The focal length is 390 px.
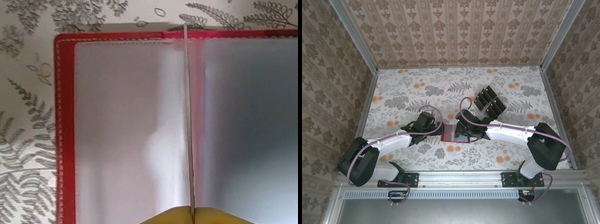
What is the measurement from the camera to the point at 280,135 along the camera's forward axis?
0.14m

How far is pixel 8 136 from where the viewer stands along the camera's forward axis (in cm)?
22.3

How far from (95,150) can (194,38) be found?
0.07 metres

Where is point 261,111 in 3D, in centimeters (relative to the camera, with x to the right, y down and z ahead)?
(4.3, 0.0, 14.4)

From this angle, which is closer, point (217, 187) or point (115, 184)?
point (217, 187)

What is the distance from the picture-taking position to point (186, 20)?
0.521 feet

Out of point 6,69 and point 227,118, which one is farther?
point 6,69

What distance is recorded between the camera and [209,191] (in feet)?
0.52

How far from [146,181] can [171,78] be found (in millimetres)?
48

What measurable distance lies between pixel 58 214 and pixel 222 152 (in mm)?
93

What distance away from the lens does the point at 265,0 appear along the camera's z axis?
14.0 centimetres

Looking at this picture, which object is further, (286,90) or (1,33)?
(1,33)

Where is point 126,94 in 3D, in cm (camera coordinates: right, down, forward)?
(-0.9, -0.8, 17.5)

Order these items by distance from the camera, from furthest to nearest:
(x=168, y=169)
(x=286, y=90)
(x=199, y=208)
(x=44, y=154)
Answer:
(x=44, y=154) > (x=168, y=169) > (x=286, y=90) > (x=199, y=208)

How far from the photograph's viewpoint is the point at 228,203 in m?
0.16

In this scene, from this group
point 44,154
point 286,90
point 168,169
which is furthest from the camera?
point 44,154

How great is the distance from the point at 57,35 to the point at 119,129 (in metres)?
0.06

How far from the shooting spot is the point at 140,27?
171mm

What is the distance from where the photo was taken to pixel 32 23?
20.4cm

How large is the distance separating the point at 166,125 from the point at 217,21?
0.05 metres

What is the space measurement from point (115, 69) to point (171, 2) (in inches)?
1.57

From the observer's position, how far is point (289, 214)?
0.473 feet

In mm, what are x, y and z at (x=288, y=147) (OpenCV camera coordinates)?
(52, 13, 141)
